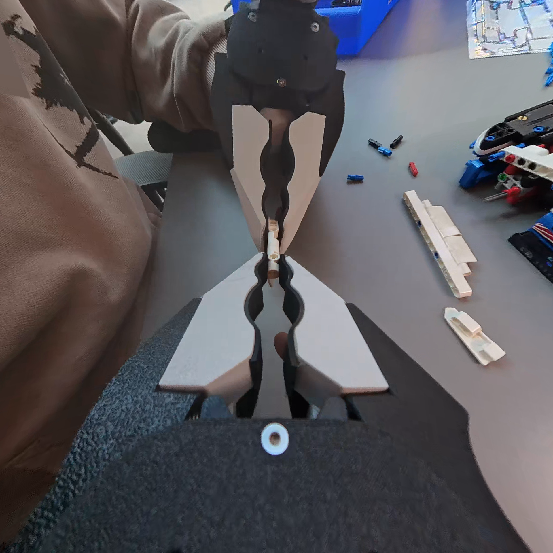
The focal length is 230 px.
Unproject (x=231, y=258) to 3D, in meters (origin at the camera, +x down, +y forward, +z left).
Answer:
(-0.017, 0.221, 0.043)

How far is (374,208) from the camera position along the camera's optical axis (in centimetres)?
21.5

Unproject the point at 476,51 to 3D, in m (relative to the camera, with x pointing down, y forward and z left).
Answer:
(-0.279, 0.288, -0.249)

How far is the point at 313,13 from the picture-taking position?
15.2 cm

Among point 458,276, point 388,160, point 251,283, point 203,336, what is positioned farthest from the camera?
point 388,160

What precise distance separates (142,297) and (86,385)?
3.25 inches

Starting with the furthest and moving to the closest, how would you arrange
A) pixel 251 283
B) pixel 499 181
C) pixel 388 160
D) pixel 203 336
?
1. pixel 388 160
2. pixel 499 181
3. pixel 251 283
4. pixel 203 336

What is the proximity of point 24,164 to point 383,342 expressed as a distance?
23.9 centimetres

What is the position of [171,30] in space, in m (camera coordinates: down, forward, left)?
(-0.256, 0.242, 0.110)

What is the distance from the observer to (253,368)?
7.1 centimetres

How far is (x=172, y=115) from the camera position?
286 mm

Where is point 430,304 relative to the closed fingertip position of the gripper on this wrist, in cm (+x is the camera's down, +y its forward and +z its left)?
(3.5, 1.6, -11.2)

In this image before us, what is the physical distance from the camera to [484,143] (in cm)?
18.2

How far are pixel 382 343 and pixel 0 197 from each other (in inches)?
8.96

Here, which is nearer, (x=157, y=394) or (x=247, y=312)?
(x=157, y=394)

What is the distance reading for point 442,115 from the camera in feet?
0.824

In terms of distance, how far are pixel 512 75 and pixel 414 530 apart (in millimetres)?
419

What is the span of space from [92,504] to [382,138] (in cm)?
32.2

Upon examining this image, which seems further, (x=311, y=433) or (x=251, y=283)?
(x=251, y=283)

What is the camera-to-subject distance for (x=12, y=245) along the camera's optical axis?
0.482 ft

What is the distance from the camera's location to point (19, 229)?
150 millimetres

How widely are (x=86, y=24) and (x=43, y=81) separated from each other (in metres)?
0.118

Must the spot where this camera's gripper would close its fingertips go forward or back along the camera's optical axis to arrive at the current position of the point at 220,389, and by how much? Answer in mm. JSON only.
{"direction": "back", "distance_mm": 88}

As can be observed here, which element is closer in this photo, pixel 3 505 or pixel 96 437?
pixel 96 437

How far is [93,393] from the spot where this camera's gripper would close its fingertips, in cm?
19.4

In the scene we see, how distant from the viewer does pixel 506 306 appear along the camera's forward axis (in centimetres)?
15.8

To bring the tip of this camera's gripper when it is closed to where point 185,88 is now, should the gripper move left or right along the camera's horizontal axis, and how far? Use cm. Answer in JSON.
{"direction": "left", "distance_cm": 9.7}
